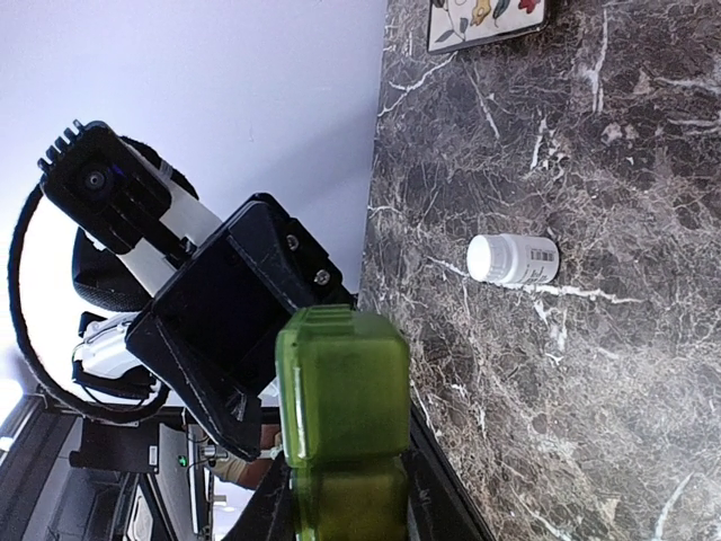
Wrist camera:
Question: Determine whether the surface at 278,88 or the surface at 452,406 is closer to the camera.
A) the surface at 452,406 B) the surface at 278,88
Answer: A

Question: camera to the surface at 361,482 longer than camera to the surface at 560,434?
A) No B) Yes
Answer: A

Question: The surface at 613,459 is how far from the camera?
A) 8.1 centimeters B) 17.1 centimeters
Answer: B

Question: How far away from the viewer does the surface at 88,337 sit?
A) 25.0 centimeters B) 15.9 centimeters C) 39.2 centimeters
Answer: C

